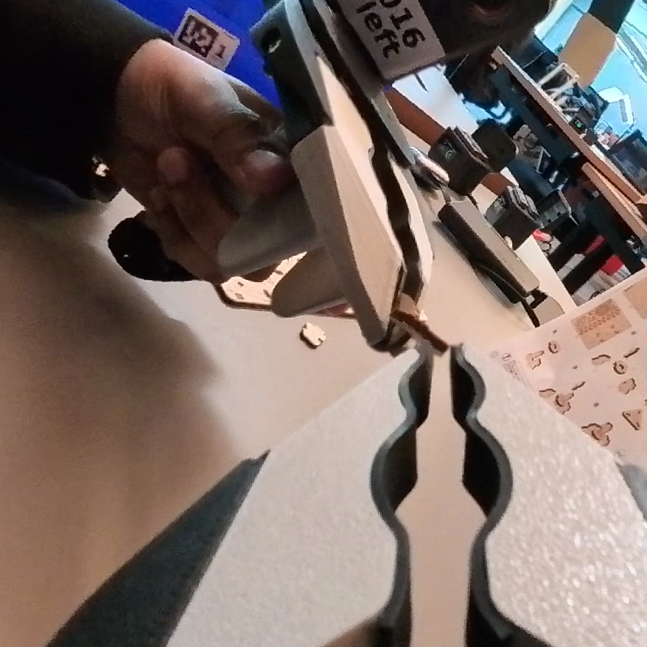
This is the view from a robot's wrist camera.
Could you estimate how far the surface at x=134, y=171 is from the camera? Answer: 285 mm
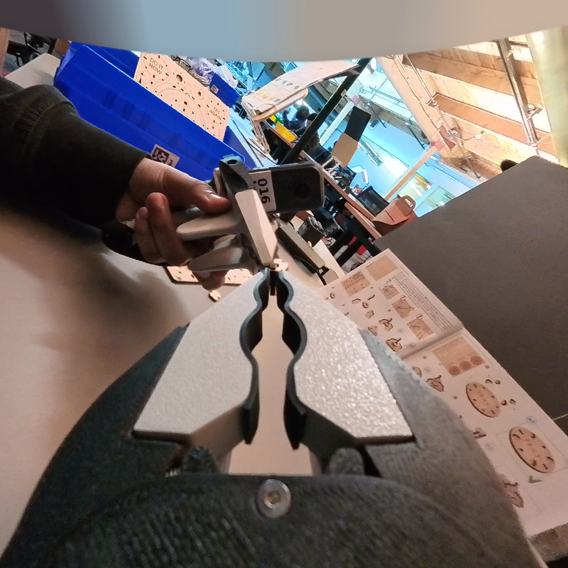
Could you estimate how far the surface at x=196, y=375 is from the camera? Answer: 76 mm
